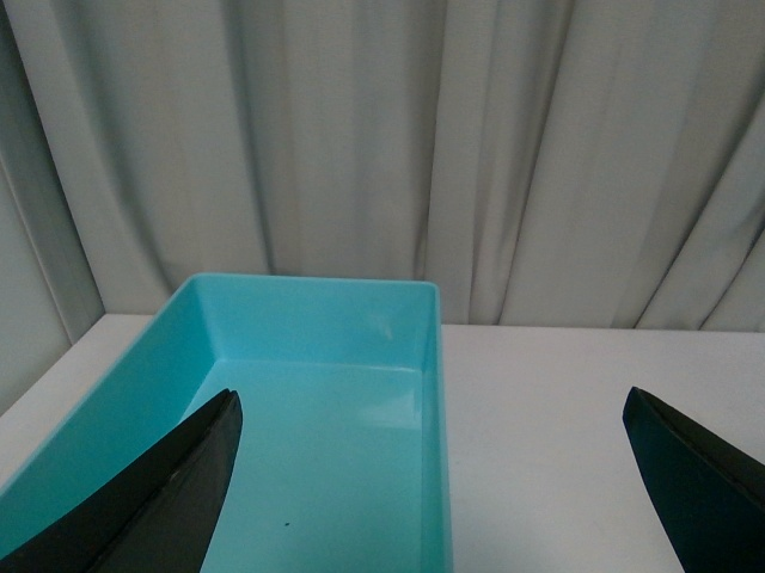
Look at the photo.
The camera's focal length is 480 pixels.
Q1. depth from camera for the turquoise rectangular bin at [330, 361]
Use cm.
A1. 49.7 cm.

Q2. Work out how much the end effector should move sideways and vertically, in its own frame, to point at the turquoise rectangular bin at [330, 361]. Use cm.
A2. Left 6.2 cm and down 24.0 cm.

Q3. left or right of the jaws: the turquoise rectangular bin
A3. Left.

